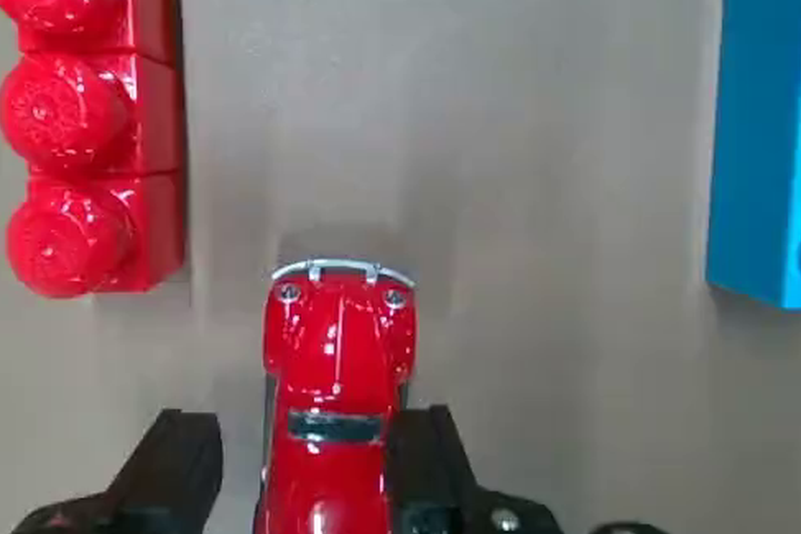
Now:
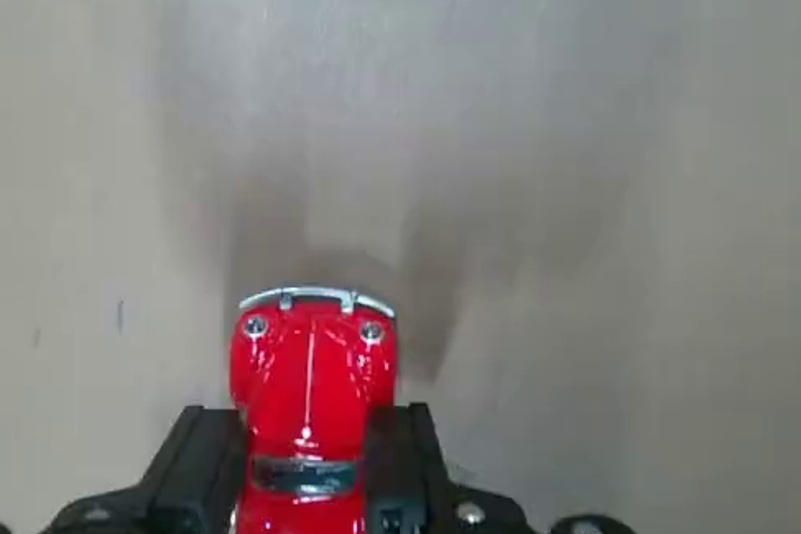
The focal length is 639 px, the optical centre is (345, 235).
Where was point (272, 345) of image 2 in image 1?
moved
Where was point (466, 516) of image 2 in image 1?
on the gripper
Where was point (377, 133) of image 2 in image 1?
hidden
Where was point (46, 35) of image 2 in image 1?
[74, 435]
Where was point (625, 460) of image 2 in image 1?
out of view
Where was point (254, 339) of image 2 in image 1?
moved
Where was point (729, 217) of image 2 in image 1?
out of view
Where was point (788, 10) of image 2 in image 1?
[677, 387]
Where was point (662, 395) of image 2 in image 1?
out of view
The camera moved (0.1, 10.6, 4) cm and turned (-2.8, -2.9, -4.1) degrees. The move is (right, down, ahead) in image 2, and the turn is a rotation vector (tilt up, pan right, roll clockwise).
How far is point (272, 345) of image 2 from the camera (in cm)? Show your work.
In image 1: it moved, so can't triangulate
Depth ≈ 14.7 cm
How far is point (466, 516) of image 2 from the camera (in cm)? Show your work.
In image 1: it moves with the camera, so can't triangulate
Depth ≈ 10.0 cm
